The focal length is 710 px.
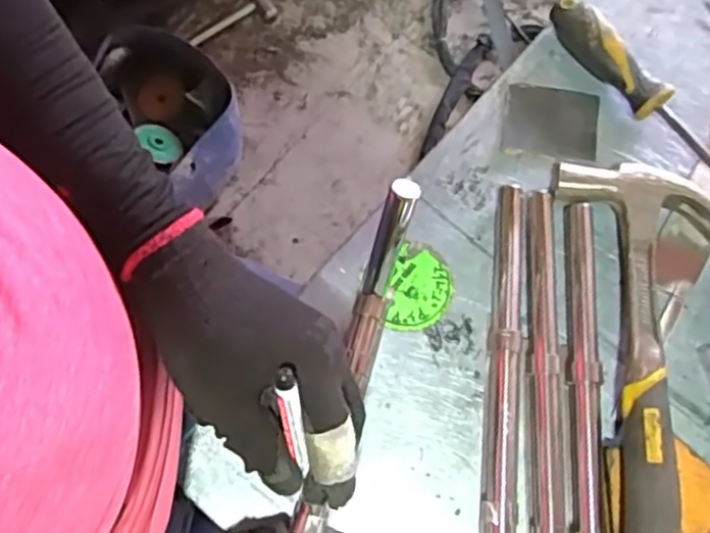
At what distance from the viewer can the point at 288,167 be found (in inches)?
59.55

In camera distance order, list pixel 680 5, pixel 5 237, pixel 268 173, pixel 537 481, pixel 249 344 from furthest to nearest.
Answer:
pixel 268 173 > pixel 680 5 > pixel 537 481 > pixel 249 344 > pixel 5 237

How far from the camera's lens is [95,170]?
383 millimetres

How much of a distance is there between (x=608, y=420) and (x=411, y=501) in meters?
0.149

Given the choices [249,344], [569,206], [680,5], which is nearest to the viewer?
[249,344]

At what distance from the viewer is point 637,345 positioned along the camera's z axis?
0.470 m

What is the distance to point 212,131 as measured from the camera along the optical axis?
4.454 feet

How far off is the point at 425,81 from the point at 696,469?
123.7 centimetres

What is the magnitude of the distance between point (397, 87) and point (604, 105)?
41.86 inches

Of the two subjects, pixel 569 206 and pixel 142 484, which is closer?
pixel 142 484

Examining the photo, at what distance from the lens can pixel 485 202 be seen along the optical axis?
0.533 metres

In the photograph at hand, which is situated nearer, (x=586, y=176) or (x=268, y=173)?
(x=586, y=176)

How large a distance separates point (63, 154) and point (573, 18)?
386 mm

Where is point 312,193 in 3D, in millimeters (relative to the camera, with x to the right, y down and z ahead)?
(-88, -152, 1496)

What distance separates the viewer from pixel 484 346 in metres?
0.500

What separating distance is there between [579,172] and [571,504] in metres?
0.233

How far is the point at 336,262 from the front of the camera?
1.709ft

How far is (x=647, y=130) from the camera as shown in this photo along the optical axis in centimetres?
54.9

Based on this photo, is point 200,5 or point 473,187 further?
point 200,5

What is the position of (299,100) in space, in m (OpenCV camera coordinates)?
(-0.119, -0.358, 1.552)

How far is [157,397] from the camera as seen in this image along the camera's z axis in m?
0.409

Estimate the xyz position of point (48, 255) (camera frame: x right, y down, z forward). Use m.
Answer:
(-0.140, -0.005, 0.327)
